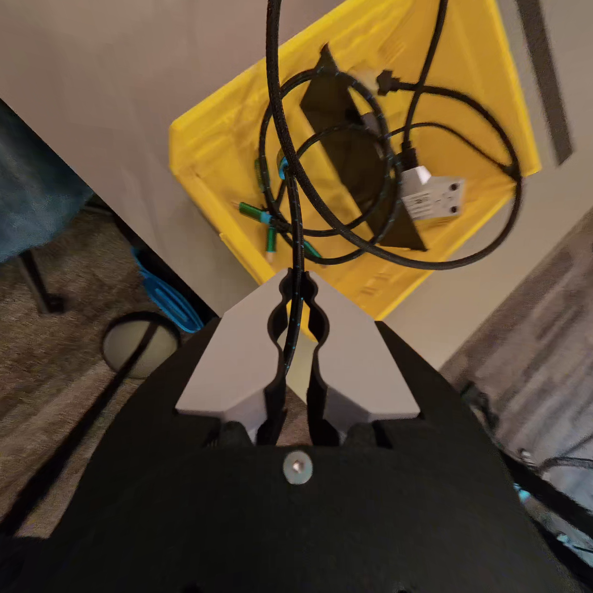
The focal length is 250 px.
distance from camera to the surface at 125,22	216 mm
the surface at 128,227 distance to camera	607 mm
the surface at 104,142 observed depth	226 mm
